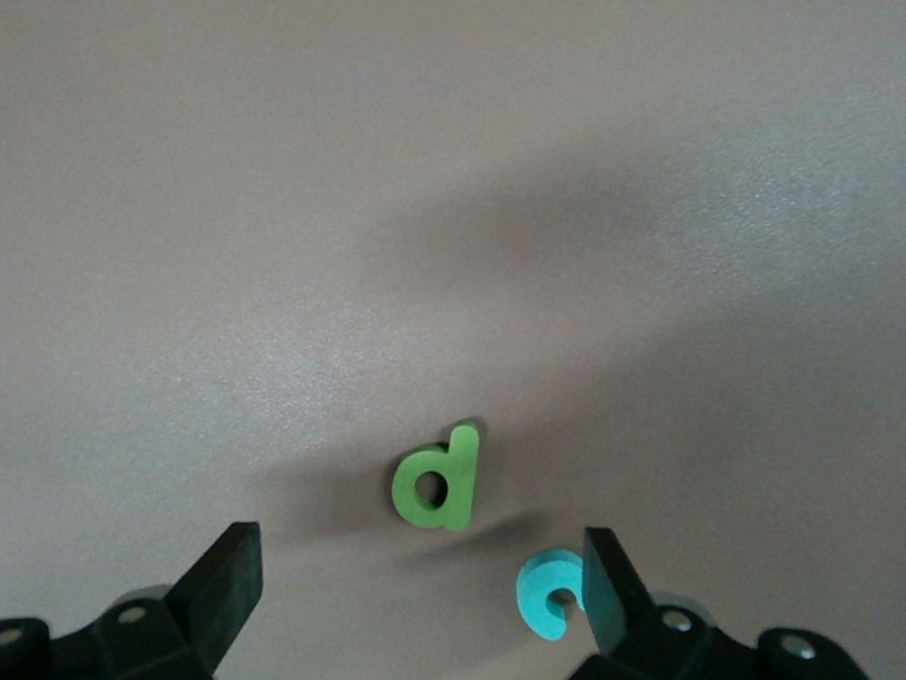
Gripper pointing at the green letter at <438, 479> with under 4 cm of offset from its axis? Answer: Yes
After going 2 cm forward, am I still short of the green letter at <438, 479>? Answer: No
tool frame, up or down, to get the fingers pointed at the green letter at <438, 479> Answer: Up
